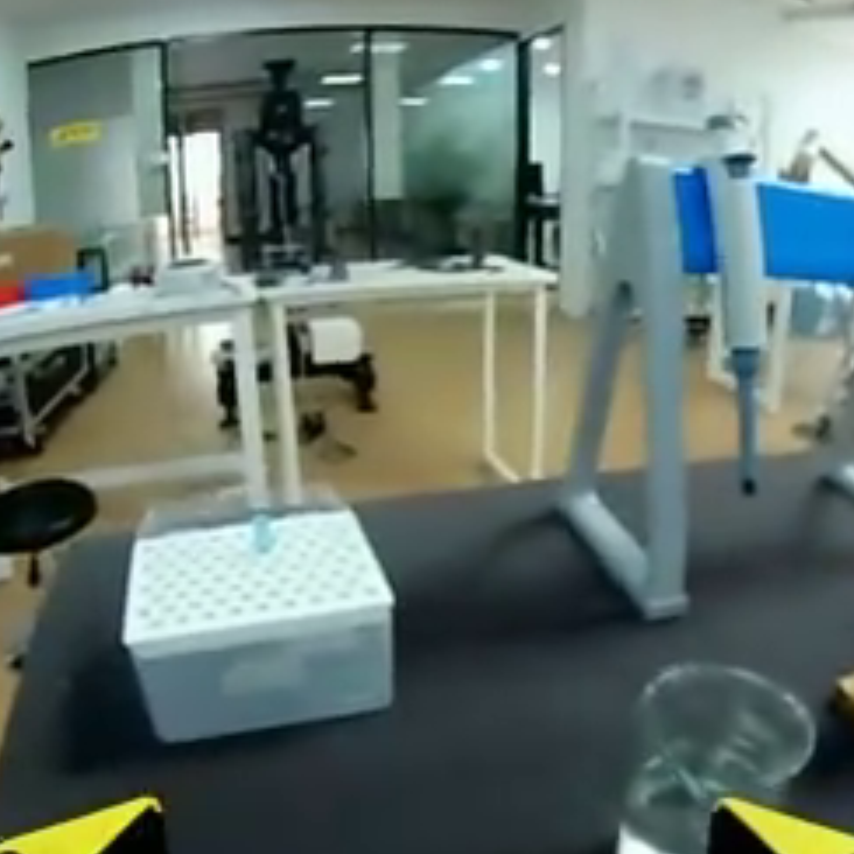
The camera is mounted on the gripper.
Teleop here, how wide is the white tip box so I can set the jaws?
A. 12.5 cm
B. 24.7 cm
A
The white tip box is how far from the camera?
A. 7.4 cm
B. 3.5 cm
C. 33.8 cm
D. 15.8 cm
C
